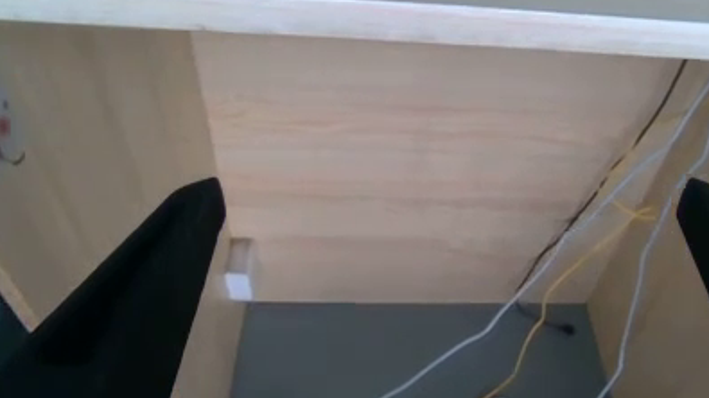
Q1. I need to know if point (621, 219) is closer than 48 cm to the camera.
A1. no

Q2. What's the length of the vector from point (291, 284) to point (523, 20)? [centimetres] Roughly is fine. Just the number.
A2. 110

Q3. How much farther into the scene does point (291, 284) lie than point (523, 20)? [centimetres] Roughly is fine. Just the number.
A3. 106

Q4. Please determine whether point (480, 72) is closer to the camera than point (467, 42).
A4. no

